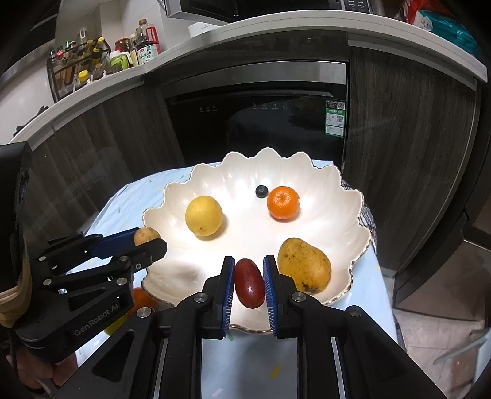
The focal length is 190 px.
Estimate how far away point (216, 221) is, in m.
0.251
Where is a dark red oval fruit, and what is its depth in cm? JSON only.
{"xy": [248, 279], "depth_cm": 10.7}
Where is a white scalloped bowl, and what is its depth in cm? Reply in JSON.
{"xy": [326, 222], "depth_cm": 24.4}
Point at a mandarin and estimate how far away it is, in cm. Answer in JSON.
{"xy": [284, 200], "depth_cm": 25.5}
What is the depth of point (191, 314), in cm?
6.5
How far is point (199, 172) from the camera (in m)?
0.311
